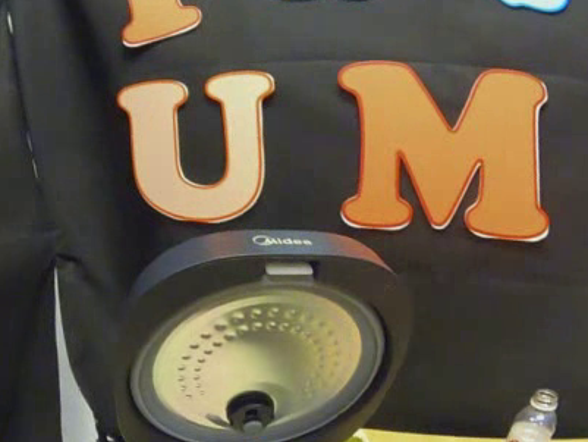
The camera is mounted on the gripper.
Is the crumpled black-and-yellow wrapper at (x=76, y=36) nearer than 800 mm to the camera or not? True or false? I'd need a view that shows the crumpled black-and-yellow wrapper, and this one doesn't.
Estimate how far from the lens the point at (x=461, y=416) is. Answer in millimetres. 766 mm
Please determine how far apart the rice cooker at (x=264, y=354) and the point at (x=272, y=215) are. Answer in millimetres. 504 mm
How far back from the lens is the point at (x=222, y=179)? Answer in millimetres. 854 mm
